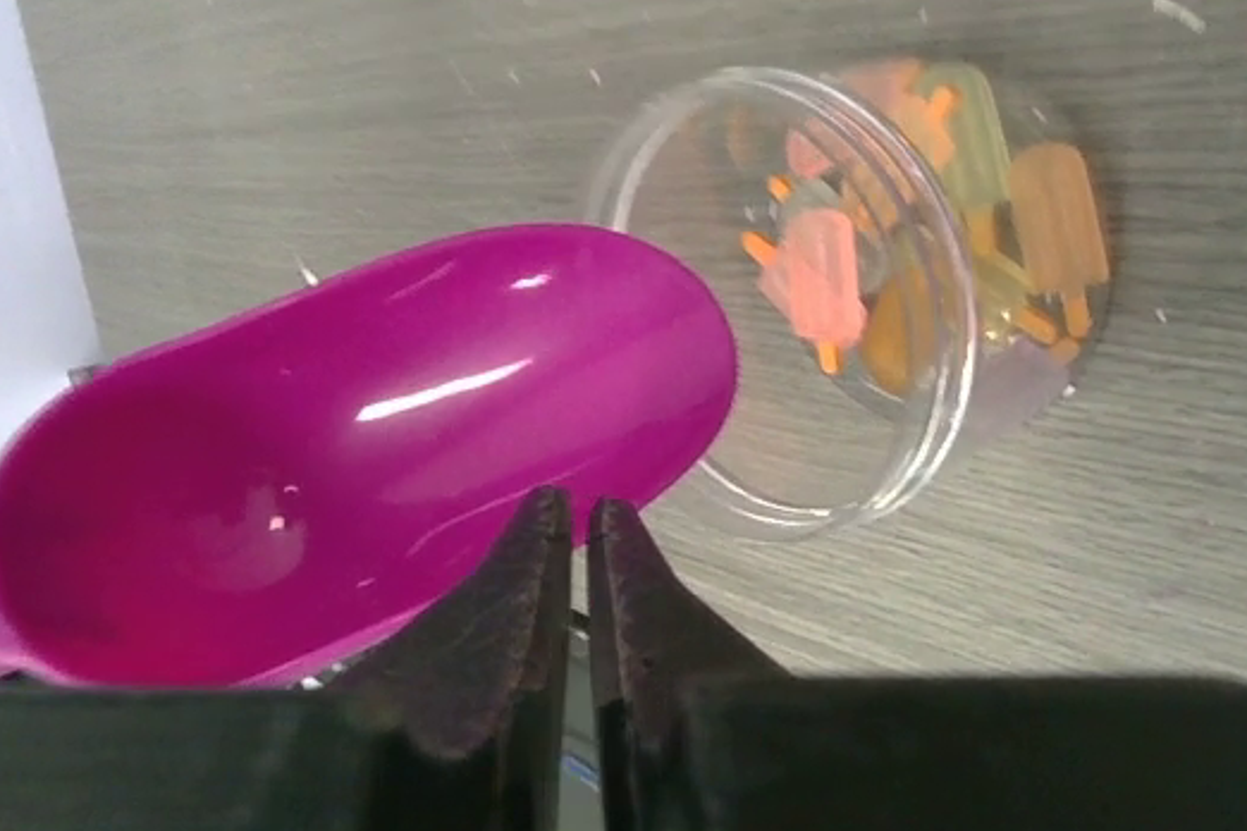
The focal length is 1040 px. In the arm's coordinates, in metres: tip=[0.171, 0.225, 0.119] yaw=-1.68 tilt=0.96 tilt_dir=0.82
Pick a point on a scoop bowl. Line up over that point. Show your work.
Scoop bowl: at (364, 445)
Going straight down, the gripper lands at: (967, 365)
Offset right in the image ≈ -0.045 m
Offset up in the image ≈ 0.000 m
Image right, in the arm's axes = (cos(yaw), sin(yaw)) = (cos(-1.68), sin(-1.68)) = (-0.109, -0.994)
Image up, in the arm's axes = (-sin(yaw), cos(yaw)) = (0.994, -0.109)
Move = offset right * image right + offset up * image up = -0.045 * (-0.109, -0.994) + 0.000 * (0.994, -0.109) = (0.005, 0.045) m
Goal = tip + move = (0.171, 0.225) + (0.005, 0.045) = (0.176, 0.270) m
Length of the move = sqrt(0.005^2 + 0.045^2) = 0.045 m
Lined up already (within 0.02 m)? 0.045 >= 0.02, so no
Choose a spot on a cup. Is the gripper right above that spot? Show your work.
Cup: at (849, 290)
Going straight down, the gripper lands at: (967, 365)
Offset right in the image ≈ -0.025 m
Offset up in the image ≈ 0.012 m
Image right, in the arm's axes = (cos(yaw), sin(yaw)) = (cos(-1.68), sin(-1.68)) = (-0.109, -0.994)
Image up, in the arm's axes = (-sin(yaw), cos(yaw)) = (0.994, -0.109)
Move = offset right * image right + offset up * image up = -0.025 * (-0.109, -0.994) + 0.012 * (0.994, -0.109) = (0.015, 0.024) m
Goal = tip + move = (0.171, 0.225) + (0.015, 0.024) = (0.186, 0.249) m
Length of the move = sqrt(0.015^2 + 0.024^2) = 0.028 m
Lined up (within 0.02 m)? 0.028 >= 0.02, so no
